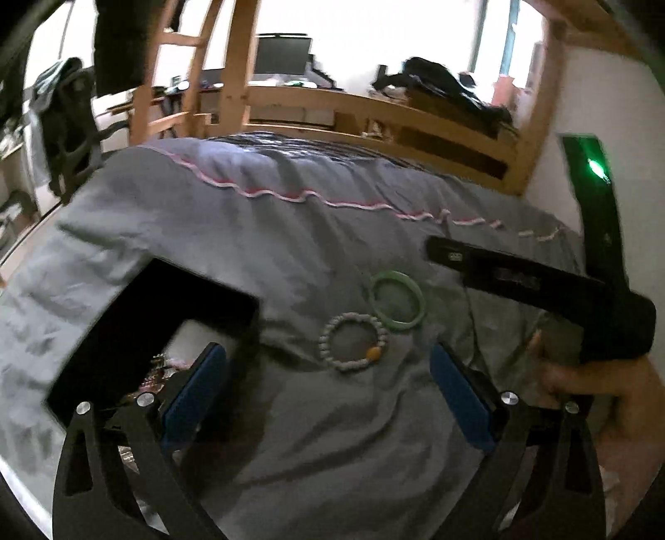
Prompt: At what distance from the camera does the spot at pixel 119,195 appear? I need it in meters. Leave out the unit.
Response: 0.222

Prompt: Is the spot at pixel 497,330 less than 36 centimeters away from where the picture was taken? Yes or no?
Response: Yes

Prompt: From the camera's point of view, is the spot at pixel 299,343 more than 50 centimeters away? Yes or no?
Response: No

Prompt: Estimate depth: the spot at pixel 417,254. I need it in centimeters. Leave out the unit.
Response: 33.8

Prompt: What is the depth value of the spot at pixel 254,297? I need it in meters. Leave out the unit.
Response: 0.187

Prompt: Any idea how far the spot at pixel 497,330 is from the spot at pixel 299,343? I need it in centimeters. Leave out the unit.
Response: 24.0

